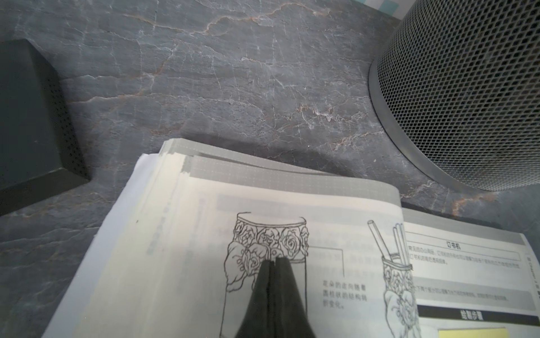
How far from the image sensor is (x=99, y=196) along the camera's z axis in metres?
0.127

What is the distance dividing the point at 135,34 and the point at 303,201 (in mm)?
216

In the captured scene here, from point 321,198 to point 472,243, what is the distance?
176 mm

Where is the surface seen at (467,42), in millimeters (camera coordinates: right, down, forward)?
(146, -85, 140)

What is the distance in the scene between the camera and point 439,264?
0.160 metres

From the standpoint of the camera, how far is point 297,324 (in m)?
0.060

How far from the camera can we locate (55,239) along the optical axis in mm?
114

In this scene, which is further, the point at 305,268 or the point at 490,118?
the point at 490,118

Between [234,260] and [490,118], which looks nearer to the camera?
[234,260]

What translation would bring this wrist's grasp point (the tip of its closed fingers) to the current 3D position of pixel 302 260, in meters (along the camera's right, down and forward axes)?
(0.017, -0.001, 0.009)

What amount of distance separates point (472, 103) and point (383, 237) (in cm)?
13.1

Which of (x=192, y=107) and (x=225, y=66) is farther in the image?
(x=225, y=66)

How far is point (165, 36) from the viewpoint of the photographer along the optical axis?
191 millimetres

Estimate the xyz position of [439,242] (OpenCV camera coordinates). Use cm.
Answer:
(14.9, 6.5, 16.8)

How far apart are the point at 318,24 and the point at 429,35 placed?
0.465 feet

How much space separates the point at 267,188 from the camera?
12.1 centimetres

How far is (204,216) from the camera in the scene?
0.110 meters

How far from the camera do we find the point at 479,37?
0.135 metres

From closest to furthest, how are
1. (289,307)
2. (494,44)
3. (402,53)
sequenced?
(289,307)
(494,44)
(402,53)

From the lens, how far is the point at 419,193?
19.6 centimetres

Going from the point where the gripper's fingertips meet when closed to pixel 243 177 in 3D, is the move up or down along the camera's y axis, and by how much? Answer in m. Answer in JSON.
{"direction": "up", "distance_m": 0.042}

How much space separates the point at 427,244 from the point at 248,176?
0.165 metres

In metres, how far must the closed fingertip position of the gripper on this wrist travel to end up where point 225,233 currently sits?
0.032

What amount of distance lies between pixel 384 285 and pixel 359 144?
0.435 ft

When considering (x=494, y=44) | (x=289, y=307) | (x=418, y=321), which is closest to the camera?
(x=289, y=307)

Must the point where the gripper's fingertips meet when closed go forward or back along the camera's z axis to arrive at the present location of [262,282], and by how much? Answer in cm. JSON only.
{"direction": "back", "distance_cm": 1.8}

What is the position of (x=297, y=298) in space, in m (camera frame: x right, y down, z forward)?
(0.010, 0.047, 0.070)
